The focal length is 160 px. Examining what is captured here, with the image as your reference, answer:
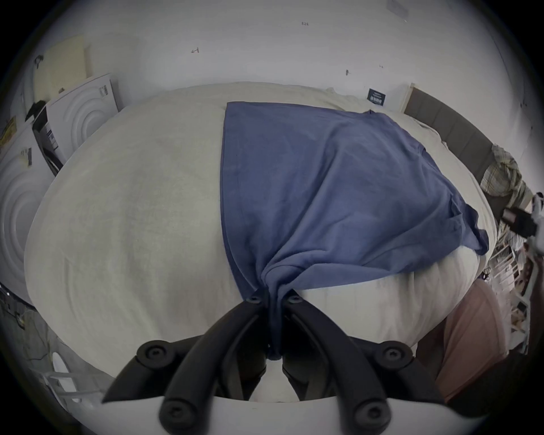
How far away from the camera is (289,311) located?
0.247 ft

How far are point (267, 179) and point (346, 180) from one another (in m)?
0.112

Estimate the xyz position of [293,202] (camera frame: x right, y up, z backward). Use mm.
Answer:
(24, 18, -181)

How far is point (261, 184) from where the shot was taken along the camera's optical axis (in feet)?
0.638

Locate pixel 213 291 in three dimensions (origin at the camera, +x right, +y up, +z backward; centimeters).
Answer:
(-5.2, -6.4, -12.6)

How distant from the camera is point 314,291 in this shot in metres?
0.136

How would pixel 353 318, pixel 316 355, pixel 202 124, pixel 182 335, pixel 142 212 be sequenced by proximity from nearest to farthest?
1. pixel 316 355
2. pixel 182 335
3. pixel 353 318
4. pixel 142 212
5. pixel 202 124

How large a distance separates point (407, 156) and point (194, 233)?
0.492 meters

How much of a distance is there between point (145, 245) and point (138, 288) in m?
0.048

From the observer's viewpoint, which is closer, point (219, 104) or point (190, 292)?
point (190, 292)

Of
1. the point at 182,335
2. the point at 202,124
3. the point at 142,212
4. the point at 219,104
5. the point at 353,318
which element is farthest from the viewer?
the point at 219,104

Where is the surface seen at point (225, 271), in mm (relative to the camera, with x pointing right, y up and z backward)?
(-42, -48, -138)

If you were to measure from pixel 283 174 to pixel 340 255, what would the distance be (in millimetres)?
121

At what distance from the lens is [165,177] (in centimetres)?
19.3

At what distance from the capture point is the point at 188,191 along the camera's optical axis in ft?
0.598

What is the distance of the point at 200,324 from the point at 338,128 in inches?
16.07

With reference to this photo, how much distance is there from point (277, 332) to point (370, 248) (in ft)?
0.440

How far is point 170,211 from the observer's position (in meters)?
0.164

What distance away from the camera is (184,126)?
28.4 centimetres

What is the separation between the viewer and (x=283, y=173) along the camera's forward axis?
20.6 centimetres

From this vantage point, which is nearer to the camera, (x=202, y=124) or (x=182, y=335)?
(x=182, y=335)

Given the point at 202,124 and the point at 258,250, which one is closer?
the point at 258,250

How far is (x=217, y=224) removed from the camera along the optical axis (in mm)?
163
